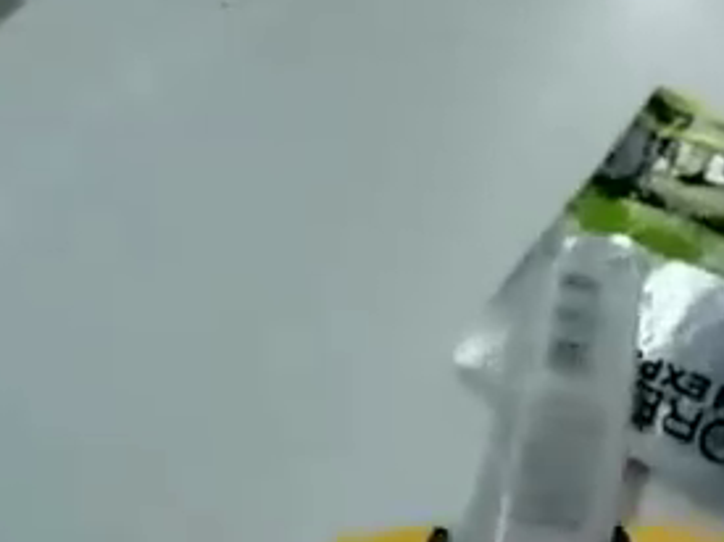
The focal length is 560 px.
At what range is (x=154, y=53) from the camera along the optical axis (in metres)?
0.339

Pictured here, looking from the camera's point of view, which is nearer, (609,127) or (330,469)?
(330,469)

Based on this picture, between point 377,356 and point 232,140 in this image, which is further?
point 232,140

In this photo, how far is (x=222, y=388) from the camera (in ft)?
0.535

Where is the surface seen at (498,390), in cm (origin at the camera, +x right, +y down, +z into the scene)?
(3.6, 3.2, 14.2)

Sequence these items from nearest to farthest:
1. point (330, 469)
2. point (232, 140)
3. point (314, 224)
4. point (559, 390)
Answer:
point (559, 390) < point (330, 469) < point (314, 224) < point (232, 140)

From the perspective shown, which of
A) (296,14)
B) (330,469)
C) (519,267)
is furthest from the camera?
(296,14)

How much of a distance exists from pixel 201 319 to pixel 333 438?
0.213 ft

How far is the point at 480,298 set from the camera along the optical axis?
6.38 inches

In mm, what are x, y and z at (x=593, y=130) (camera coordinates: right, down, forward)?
(89, -57, 201)

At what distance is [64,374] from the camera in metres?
0.181

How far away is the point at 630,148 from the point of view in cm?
18.5

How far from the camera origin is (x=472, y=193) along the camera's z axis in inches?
7.52

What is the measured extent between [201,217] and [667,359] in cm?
17.3

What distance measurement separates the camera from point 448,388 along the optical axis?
14.6cm

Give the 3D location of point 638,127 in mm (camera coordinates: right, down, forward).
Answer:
(104, -57, 192)

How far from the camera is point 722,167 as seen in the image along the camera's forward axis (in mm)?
170

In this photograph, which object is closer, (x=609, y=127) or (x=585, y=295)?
(x=585, y=295)

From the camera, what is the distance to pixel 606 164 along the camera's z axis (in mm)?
182

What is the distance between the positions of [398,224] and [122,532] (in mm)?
133

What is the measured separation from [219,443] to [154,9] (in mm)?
394

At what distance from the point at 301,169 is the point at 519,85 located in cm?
10.1

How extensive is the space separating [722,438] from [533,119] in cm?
14.5
